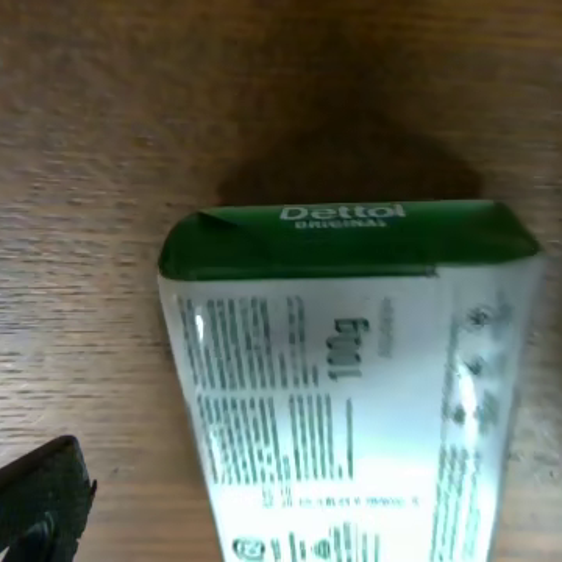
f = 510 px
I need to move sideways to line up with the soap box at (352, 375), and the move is 0.3 centimetres to the right.
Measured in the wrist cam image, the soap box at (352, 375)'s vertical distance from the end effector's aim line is 2.6 centimetres up.
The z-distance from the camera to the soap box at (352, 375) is 7.6 centimetres.
